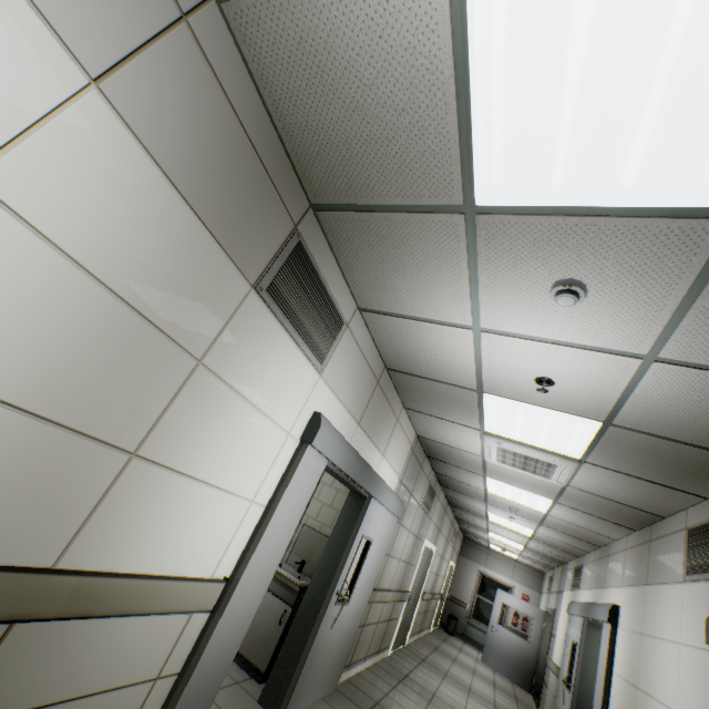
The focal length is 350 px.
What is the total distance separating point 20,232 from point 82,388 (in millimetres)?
565

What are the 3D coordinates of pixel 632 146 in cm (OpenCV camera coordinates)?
(100, -75, 127)

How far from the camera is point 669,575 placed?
11.8 feet

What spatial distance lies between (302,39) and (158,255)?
3.48ft

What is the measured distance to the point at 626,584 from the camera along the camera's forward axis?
4715 millimetres

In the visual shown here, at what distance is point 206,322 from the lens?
177 centimetres

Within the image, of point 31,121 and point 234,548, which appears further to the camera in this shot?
point 234,548

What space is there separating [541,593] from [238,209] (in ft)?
53.0

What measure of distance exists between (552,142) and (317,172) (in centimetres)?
116

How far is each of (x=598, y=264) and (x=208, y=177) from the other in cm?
189

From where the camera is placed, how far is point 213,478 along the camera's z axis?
6.63 feet

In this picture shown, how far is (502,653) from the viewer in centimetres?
1055

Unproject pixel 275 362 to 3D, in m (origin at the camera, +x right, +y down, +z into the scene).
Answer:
(-0.51, 0.05, 2.27)

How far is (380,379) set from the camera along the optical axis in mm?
3793

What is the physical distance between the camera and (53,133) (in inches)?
44.4

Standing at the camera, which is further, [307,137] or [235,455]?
[235,455]

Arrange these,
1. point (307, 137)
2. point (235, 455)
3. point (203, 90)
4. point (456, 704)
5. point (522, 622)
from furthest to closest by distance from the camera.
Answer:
point (522, 622) → point (456, 704) → point (235, 455) → point (307, 137) → point (203, 90)

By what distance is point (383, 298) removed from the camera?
2.73 metres

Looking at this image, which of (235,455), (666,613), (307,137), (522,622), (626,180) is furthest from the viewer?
(522,622)

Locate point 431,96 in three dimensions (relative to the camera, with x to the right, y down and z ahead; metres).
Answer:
(0.31, -1.03, 1.42)

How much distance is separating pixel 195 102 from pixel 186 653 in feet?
9.66

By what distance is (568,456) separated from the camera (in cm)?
372
